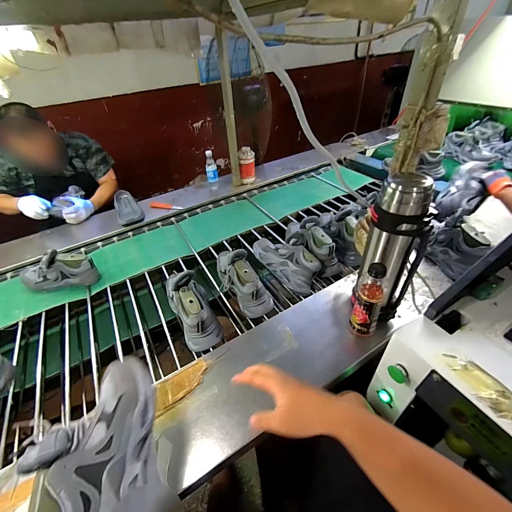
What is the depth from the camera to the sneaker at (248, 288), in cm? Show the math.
Edges: (224, 251), (261, 316)
Real size parallel to the image plane ≈ 25.5 cm
Apparent size = √((261 - 224)² + (316 - 251)²) = 75 px
Focal length ≈ 260 px
Distance = focal length · real size / apparent size = 260 · 25.5 / 75 = 88.4 cm
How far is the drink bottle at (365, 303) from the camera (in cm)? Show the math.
Edges: (377, 262), (361, 335)
Real size parallel to the image plane ≈ 19.5 cm
Apparent size = √((377 - 361)² + (335 - 262)²) = 75 px
Distance = focal length · real size / apparent size = 260 · 19.5 / 75 = 67.6 cm
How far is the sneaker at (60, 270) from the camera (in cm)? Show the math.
Edges: (19, 277), (96, 267)
Real size parallel to the image plane ≈ 28.8 cm
Apparent size = √((96 - 19)² + (277 - 267)²) = 78 px
Distance = focal length · real size / apparent size = 260 · 28.8 / 78 = 96.0 cm
